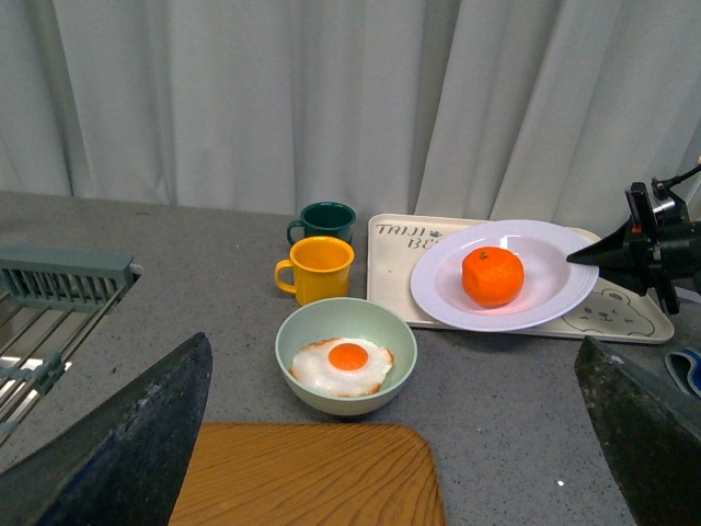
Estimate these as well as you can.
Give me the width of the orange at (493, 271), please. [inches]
Approximately 2.8 in
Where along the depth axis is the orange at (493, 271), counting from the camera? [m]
Approximately 0.523 m
